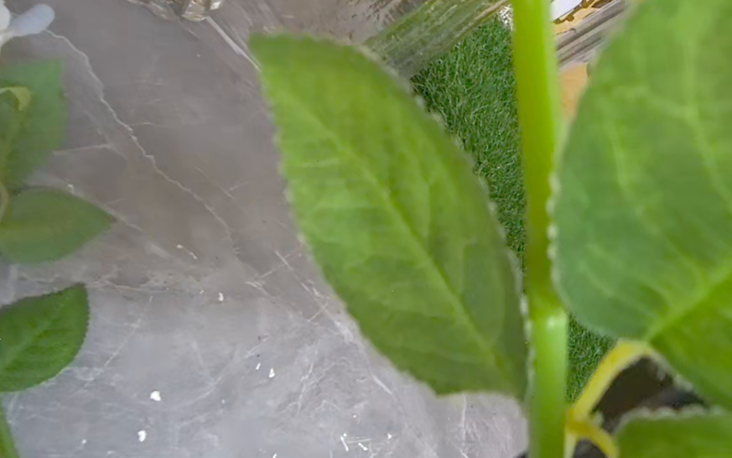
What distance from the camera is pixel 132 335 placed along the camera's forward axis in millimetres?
339

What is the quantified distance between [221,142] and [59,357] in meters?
0.151

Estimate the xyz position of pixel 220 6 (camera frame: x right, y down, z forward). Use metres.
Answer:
(-0.098, -0.152, 0.445)

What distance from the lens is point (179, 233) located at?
0.371m

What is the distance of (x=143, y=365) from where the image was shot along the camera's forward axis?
0.338m

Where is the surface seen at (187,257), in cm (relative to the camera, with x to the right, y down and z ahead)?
(-9.4, 1.4, 37.0)

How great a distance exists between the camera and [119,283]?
34.3 centimetres

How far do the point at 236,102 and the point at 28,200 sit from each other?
0.140 m

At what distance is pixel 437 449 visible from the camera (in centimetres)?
44.4

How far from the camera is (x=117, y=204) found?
0.357 meters

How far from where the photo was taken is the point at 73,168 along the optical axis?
0.348 meters

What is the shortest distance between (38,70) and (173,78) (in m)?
0.088

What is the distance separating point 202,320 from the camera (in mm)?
363

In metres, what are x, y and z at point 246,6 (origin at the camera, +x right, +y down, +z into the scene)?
(-0.083, -0.160, 0.462)

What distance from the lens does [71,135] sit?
35.3 centimetres
